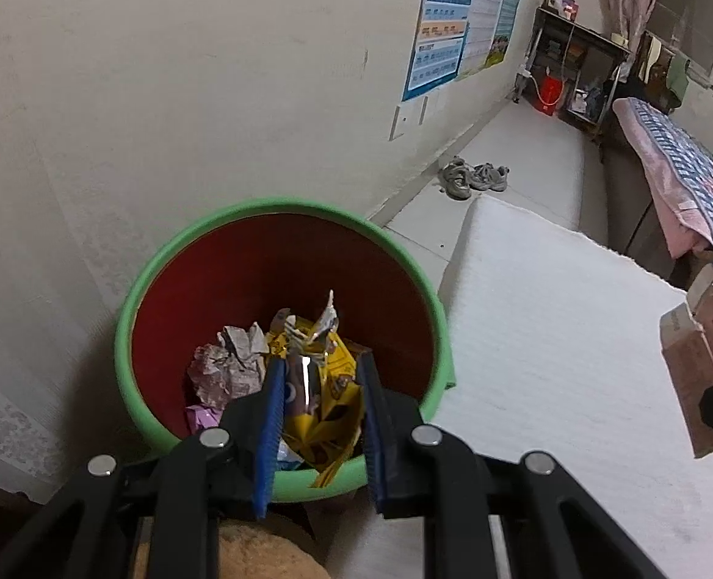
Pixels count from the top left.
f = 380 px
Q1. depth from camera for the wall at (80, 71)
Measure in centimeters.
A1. 19.7

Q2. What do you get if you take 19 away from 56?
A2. Taking 19 away from 56 leaves 37.

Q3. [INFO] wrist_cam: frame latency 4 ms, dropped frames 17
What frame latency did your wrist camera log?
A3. 4 ms

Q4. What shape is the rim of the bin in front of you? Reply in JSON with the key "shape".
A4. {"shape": "round"}

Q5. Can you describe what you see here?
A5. My gripper is holding a crumpled yellow wrapper over a green-rimmed bin with a red inside and some litter in it, next to a white surface in a room with shoes on the floor and posters on the wall.

